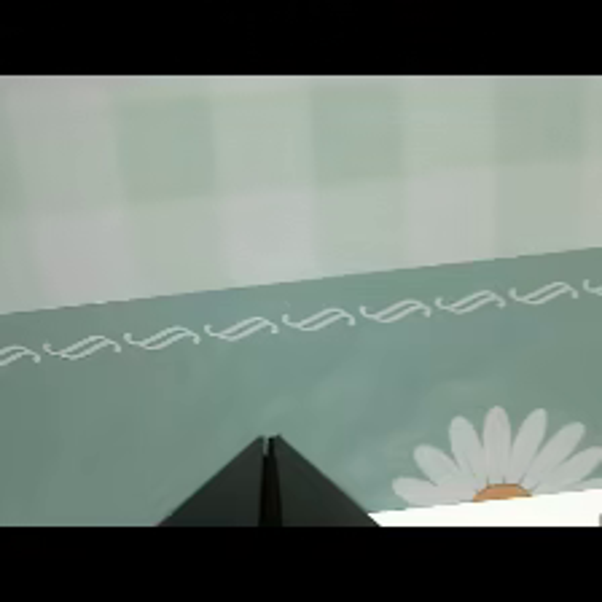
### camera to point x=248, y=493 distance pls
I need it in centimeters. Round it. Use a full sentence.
From the lens, point x=248, y=493 is about 15 centimeters away.

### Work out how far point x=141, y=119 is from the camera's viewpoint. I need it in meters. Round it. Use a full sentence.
Measured from the camera, point x=141, y=119 is 0.27 meters away.

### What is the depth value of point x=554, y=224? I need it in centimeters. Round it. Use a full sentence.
In this image, the depth of point x=554, y=224 is roughly 30 centimeters.

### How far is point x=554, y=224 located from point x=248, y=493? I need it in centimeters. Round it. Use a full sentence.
From point x=554, y=224 to point x=248, y=493 it is 23 centimeters.

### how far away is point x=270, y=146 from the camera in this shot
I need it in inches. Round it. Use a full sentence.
The distance between the lens and point x=270, y=146 is 11 inches.

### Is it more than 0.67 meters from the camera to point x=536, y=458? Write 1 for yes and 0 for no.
0

